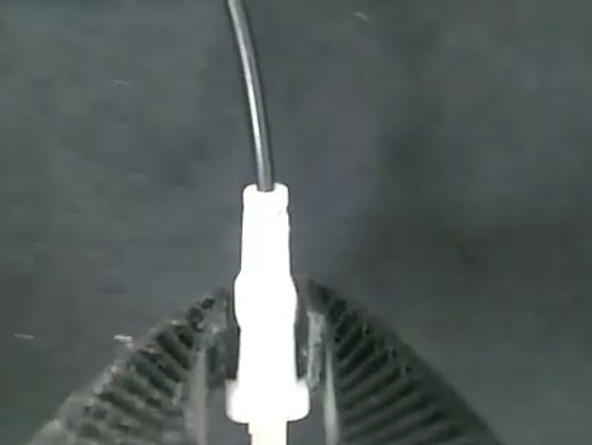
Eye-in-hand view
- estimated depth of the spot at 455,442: 9.0 centimeters
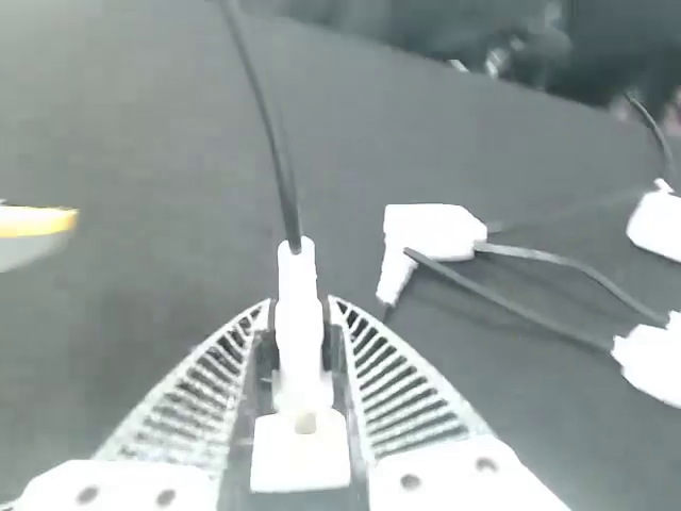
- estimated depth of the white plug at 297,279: 13.5 centimeters
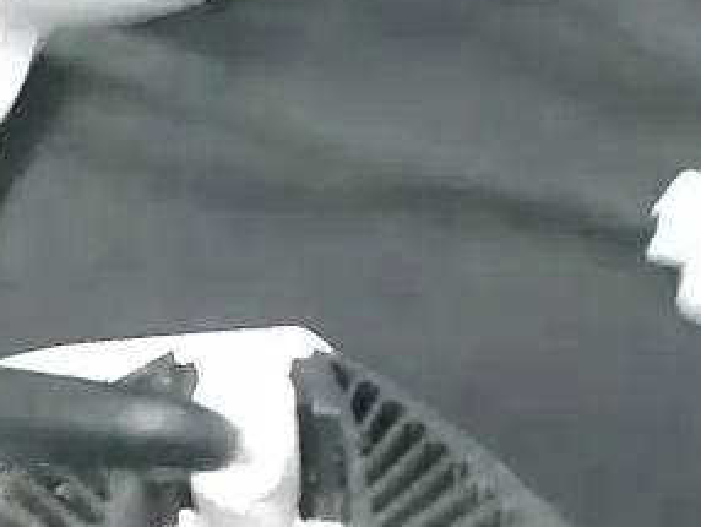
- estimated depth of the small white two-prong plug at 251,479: 11.7 centimeters
